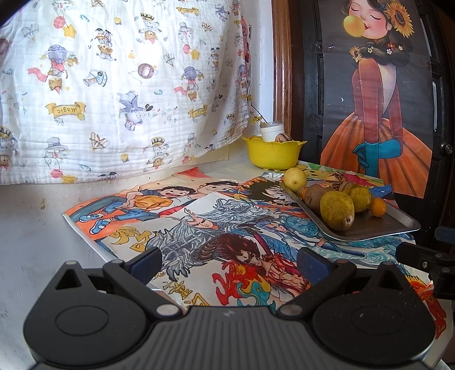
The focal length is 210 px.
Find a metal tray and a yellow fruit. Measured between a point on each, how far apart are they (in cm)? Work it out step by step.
Metal tray: at (395, 225), depth ≈ 28.3 cm
Yellow fruit: at (295, 178), depth ≈ 44.8 cm
Gap across the image ≈ 17.2 cm
Depth gap = 44.8 − 28.3 = 16.5 cm
Straight-line distance = √(gap across the image² + depth gap²) = √(17.2² + 16.5²) = 23.8 cm
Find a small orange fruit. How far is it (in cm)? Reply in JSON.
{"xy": [377, 207], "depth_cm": 31.4}
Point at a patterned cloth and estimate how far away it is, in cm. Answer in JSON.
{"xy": [119, 85], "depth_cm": 30.2}
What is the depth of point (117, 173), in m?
0.355
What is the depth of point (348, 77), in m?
0.764
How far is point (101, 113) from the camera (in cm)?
29.2
